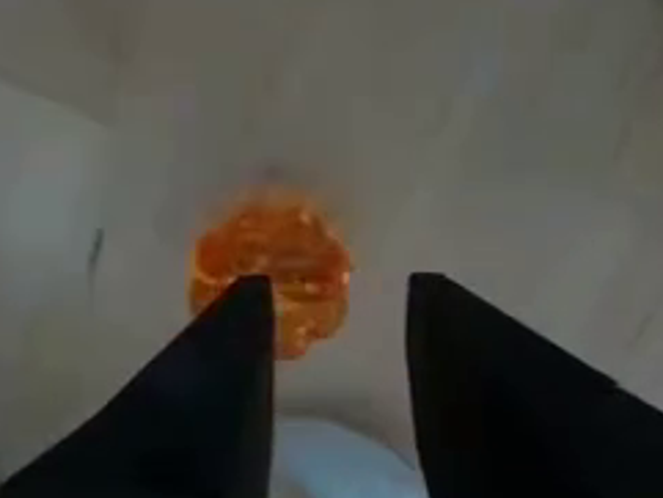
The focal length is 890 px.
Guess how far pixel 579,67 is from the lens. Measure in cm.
11.9
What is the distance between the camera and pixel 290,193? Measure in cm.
12.7
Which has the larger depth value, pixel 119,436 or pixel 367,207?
pixel 367,207
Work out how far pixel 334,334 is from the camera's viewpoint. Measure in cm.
13.8
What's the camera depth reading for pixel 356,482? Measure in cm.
14.5
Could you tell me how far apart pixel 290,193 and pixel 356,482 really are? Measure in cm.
4.8
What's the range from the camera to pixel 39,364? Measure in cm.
14.1
